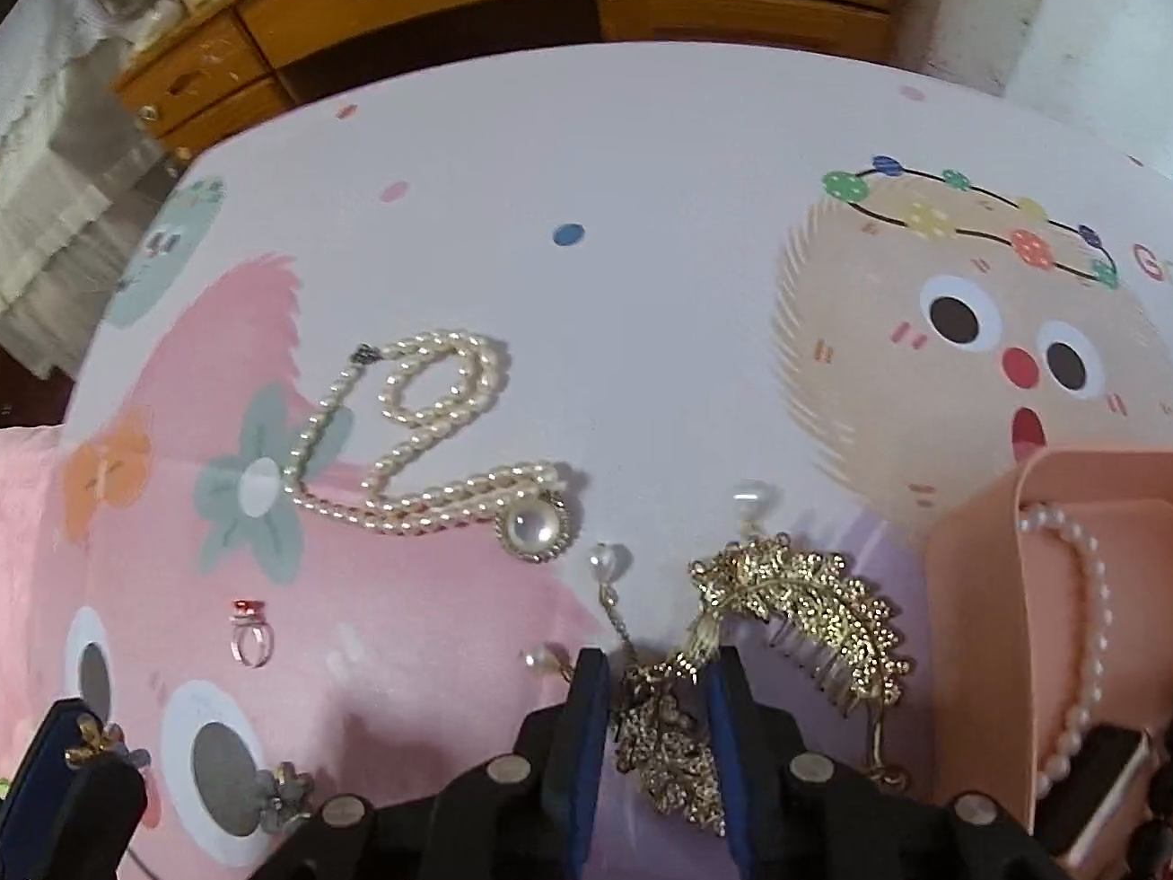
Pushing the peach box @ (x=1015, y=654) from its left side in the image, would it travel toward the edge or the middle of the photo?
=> The edge.
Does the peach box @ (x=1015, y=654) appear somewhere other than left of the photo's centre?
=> Yes.
